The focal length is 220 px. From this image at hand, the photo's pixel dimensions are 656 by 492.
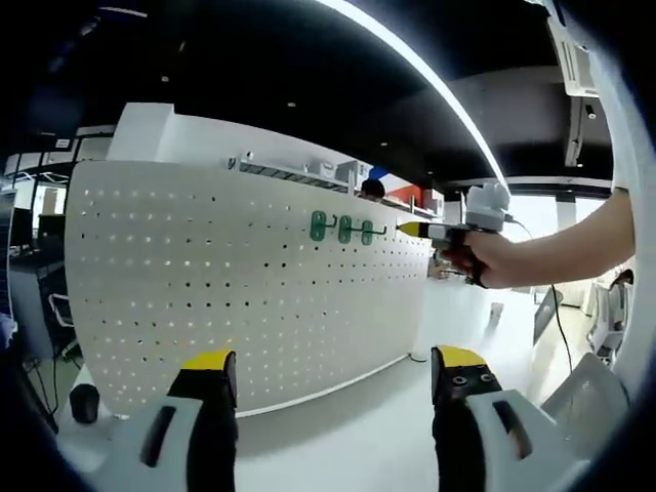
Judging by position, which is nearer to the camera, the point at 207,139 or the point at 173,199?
the point at 173,199

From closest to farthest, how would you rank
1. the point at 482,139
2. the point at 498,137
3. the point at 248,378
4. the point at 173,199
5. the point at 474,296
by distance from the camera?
the point at 173,199 < the point at 248,378 < the point at 474,296 < the point at 482,139 < the point at 498,137

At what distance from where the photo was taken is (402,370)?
45.2cm

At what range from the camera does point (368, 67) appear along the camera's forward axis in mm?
1654

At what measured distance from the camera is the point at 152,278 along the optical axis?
0.613 ft

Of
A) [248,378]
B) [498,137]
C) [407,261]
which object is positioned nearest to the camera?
[248,378]

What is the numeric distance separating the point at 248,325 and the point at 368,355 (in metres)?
0.28

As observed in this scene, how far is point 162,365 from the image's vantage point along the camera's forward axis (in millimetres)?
190

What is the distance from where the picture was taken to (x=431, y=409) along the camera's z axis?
29.5cm

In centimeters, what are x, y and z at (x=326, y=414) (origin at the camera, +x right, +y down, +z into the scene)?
(-0.9, 28.4, 29.8)

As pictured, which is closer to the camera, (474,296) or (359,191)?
(474,296)

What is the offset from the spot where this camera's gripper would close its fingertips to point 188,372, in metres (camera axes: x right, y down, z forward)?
(-0.059, 0.001, -0.058)

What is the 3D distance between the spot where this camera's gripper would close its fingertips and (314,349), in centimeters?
24.0

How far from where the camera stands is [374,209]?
387mm

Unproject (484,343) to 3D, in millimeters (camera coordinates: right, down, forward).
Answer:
(513, 314, 547)

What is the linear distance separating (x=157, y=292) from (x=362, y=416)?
36.7 cm

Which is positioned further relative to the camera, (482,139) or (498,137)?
(498,137)

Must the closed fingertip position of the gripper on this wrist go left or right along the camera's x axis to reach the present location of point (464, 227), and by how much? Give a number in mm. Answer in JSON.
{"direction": "right", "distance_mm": 203}

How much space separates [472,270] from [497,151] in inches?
160.40

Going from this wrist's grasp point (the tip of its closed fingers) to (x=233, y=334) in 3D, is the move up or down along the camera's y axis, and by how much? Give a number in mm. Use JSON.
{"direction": "down", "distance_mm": 61}

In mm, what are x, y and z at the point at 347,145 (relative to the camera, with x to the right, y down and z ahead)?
(259, -1685, 3173)

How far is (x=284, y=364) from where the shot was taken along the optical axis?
0.30 metres

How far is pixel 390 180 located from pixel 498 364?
4.31m

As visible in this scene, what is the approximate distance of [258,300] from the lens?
273 millimetres

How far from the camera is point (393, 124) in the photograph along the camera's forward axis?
8.614 feet

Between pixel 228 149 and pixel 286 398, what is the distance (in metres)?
2.85

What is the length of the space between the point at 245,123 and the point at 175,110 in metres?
1.05
